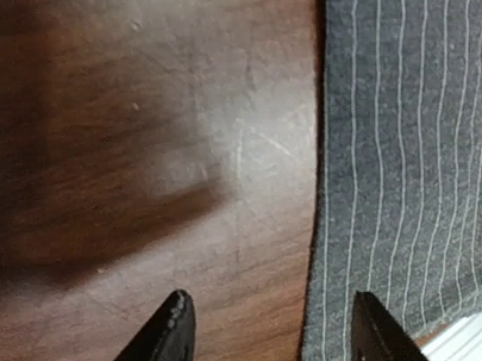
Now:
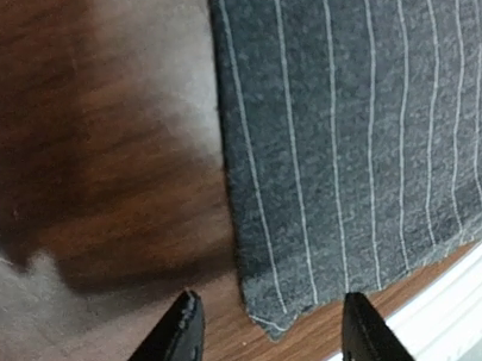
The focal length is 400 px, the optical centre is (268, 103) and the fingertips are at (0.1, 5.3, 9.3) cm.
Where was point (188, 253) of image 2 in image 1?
[272, 328]
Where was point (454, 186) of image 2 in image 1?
[441, 285]
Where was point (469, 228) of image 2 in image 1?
[449, 312]
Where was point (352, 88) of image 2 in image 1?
[387, 232]
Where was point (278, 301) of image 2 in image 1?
[322, 359]
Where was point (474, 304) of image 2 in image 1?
out of view
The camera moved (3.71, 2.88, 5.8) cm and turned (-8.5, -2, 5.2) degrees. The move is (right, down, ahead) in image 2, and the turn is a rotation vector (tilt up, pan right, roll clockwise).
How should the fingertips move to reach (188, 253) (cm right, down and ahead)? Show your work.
Match in image 1: (272, 328)
Lens distortion: too large to triangulate
Depth ≈ 9.9 cm
Right of the camera ≈ -2.1 cm
Down from the camera ≈ 3.9 cm
Offset = (right, down, depth) - fingertips = (-2.1, 3.9, 9.9) - (0.1, 5.3, 9.3) = (-2.2, -1.4, 0.6) cm
Would the fingertips close on that exact spot? maybe
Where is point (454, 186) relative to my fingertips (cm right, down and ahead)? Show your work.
Match in image 1: (441, 285)
Lens distortion: too large to triangulate
Depth ≈ 13.3 cm
Right of the camera ≈ 6.8 cm
Down from the camera ≈ 3.0 cm
Offset = (right, down, depth) - fingertips = (6.8, 3.0, 13.3) - (0.1, 5.3, 9.3) = (6.7, -2.3, 4.0) cm
Would the fingertips close on that exact spot? no
